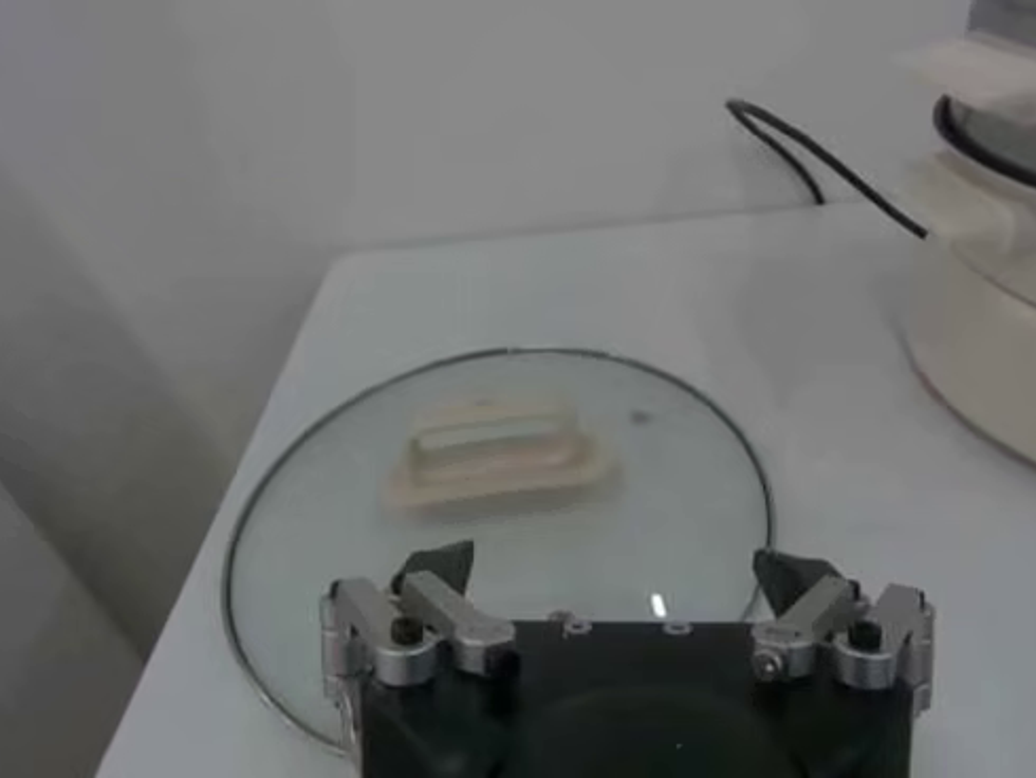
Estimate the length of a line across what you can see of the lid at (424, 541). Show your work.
Real span ≈ 28.0 cm
Edges: (225, 604), (745, 441)
Span in pixels = √((745 - 225)² + (604 - 441)²) = 545 px
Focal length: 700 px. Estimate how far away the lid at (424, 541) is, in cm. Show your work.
Depth = focal length · real span / span in pixels = 700 · 28.0 / 545 = 36.0 cm
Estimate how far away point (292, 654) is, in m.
0.304
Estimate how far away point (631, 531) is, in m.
0.349
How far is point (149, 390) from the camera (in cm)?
67.1
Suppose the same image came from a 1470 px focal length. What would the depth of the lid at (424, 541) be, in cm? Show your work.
Depth = focal length · real span / span in pixels = 1470 · 28.0 / 545 = 75.5 cm
